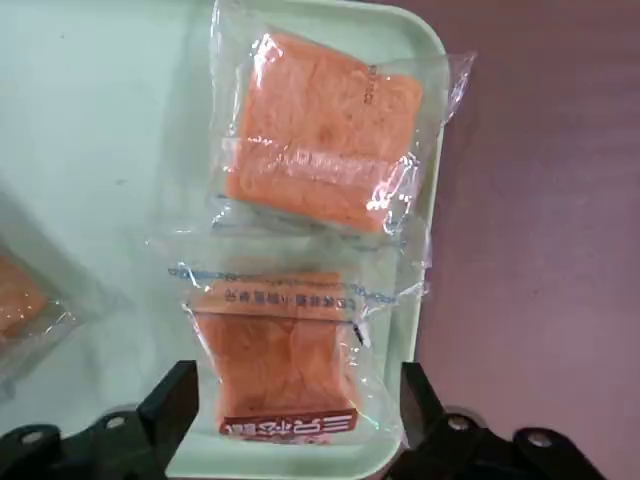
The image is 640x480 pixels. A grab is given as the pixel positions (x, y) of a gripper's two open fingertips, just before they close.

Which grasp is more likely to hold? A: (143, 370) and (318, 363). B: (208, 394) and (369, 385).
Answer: B

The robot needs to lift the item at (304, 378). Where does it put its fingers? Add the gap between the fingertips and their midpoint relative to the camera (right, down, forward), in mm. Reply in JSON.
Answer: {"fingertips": [[192, 343], [368, 339]], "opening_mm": 90, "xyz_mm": [-21, 49, 199]}

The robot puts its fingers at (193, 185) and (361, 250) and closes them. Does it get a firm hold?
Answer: No

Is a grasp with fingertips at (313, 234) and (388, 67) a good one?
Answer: Yes

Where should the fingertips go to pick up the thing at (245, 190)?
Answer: [[299, 233], [355, 55]]

